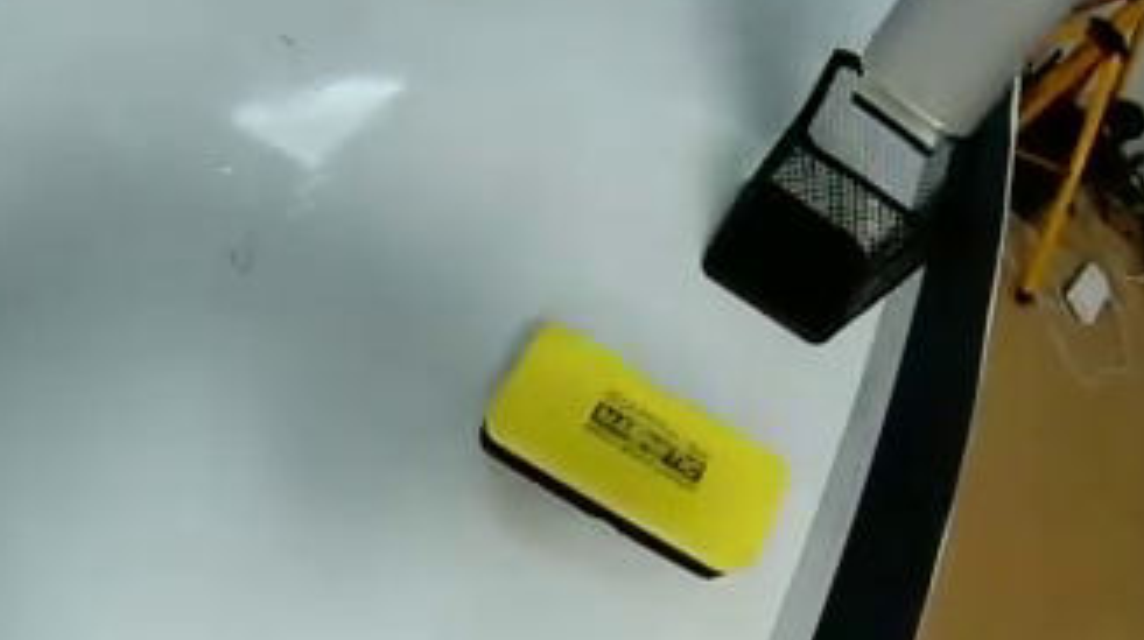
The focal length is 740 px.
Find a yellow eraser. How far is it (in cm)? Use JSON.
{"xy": [585, 424], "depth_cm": 26.2}
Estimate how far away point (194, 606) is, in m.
0.207
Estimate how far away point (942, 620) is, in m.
1.274
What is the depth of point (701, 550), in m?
0.260
